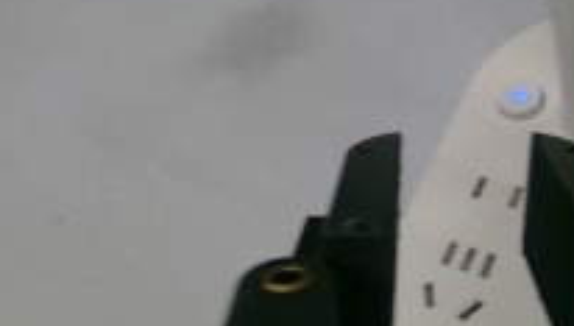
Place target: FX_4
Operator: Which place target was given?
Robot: FX_4
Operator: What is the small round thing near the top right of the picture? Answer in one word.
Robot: Button
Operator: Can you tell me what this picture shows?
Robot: A black two-fingered gripper is held over a pale grey surface, with a white power strip that has a glowing blue button and dark socket slots on the right.
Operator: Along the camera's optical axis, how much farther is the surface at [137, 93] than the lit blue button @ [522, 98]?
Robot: approximately 15.4 cm
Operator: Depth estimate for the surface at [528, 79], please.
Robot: approximately 19.6 cm
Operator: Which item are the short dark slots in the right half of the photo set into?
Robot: The dark slots are in the white panel with the rounded end.
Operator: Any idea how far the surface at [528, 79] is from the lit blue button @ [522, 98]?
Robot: approximately 0.9 cm
